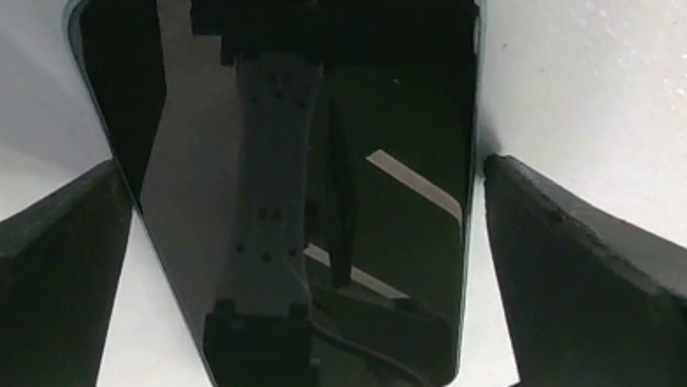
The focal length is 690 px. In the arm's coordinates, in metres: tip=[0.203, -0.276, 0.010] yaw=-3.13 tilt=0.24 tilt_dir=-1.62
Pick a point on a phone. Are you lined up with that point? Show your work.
Phone: pixel (276, 146)
Spot straight below the gripper: (308, 180)
Offset right in the picture ≈ -0.006 m
Offset up in the picture ≈ 0.013 m
Picture right, in the arm's axes = (cos(yaw), sin(yaw)) = (cos(-3.13), sin(-3.13)) = (-1.000, -0.012)
Picture up, in the arm's axes = (-sin(yaw), cos(yaw)) = (0.012, -1.000)
Move = offset right × picture right + offset up × picture up = -0.006 × (-1.000, -0.012) + 0.013 × (0.012, -1.000) = (0.006, -0.013) m
Goal = tip + move = (0.203, -0.276) + (0.006, -0.013) = (0.209, -0.289) m
Length of the move = √(0.006² + (-0.013)²) = 0.014 m
Lined up (within 0.02 m)? 0.014 < 0.02, so yes
